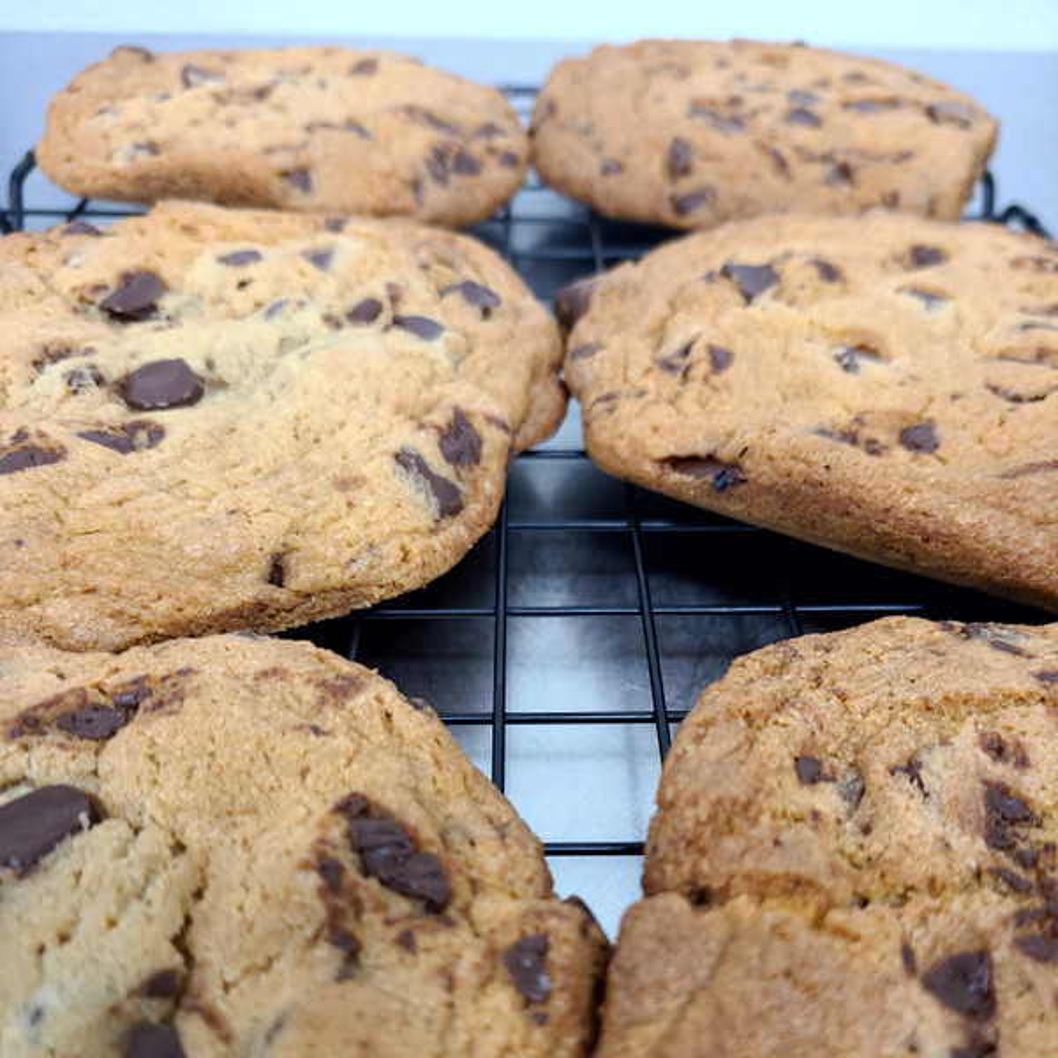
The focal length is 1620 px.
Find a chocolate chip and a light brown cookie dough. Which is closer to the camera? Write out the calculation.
Chocolate chip: pixel (399, 861), depth ~ 17.6 cm
Light brown cookie dough: pixel (286, 134), depth ~ 28.4 cm
Comparison: 17.6 < 28.4
Closer: chocolate chip
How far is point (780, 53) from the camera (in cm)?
32.1
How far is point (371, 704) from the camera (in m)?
0.192
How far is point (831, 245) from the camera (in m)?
0.260
